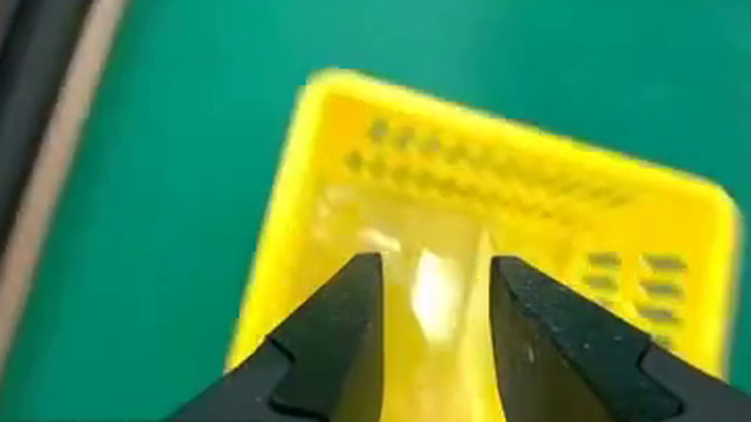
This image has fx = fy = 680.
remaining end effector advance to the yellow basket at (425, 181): 7.6cm
